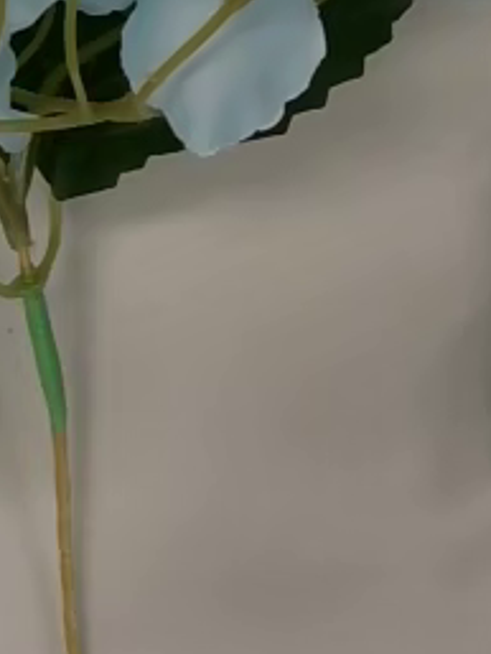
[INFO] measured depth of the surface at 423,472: 9.0 in
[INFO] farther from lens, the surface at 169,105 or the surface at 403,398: the surface at 403,398
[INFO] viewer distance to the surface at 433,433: 8.8 in
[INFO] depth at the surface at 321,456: 8.8 in
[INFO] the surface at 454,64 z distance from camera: 7.5 in
